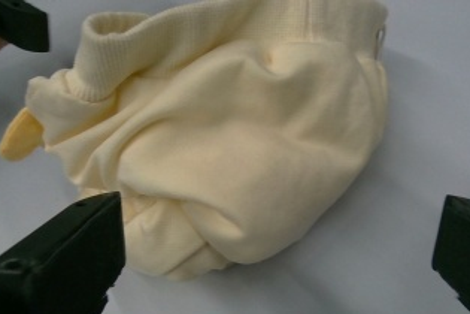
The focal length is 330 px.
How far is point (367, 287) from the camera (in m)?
0.142
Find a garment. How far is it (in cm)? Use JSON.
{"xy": [229, 141], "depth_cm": 12.6}
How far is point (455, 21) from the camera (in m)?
0.217
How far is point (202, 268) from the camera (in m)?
0.128
